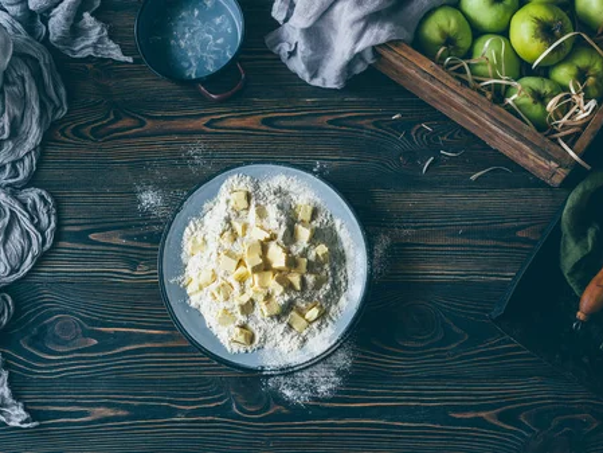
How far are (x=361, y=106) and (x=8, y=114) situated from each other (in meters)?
0.75

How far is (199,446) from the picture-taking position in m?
1.30

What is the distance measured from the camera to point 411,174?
4.47 ft

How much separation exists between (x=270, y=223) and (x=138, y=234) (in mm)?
312

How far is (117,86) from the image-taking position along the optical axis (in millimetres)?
1382

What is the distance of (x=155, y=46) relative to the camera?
51.5 inches

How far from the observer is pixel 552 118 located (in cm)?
121

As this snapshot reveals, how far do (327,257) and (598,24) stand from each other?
69 cm

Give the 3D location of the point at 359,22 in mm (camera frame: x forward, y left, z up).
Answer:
(1228, -112, 397)

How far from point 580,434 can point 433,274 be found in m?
0.43

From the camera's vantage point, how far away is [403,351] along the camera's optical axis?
131cm

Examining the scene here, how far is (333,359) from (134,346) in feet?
1.37

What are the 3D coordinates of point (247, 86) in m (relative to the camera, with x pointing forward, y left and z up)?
(1.38, 0.12, 0.31)

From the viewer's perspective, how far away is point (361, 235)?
1.24 metres

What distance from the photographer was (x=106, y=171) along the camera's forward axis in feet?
4.46

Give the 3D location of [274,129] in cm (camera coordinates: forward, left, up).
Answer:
(137, 6, 21)

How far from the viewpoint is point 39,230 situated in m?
1.32

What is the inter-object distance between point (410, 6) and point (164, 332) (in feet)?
2.71
